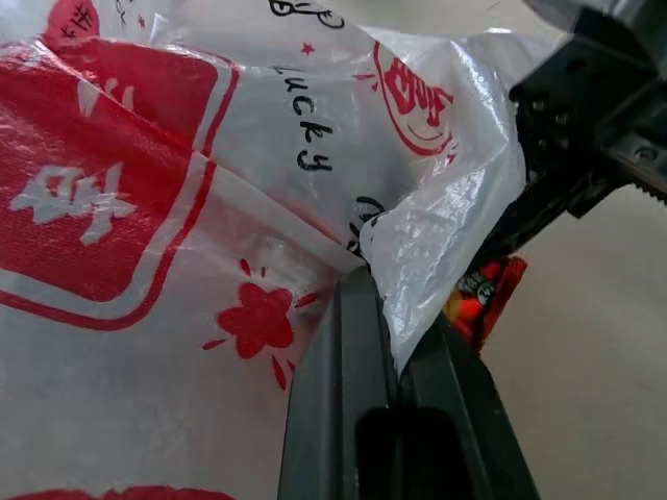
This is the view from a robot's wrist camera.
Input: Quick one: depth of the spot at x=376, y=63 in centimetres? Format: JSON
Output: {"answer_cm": 12}
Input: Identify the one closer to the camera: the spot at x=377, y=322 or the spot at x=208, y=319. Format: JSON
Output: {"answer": "spot at x=377, y=322"}
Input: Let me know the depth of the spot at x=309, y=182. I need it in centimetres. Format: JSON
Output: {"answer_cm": 11}
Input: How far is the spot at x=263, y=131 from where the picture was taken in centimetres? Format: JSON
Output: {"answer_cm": 10}
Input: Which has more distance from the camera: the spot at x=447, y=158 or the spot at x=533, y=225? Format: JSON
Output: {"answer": "spot at x=533, y=225"}
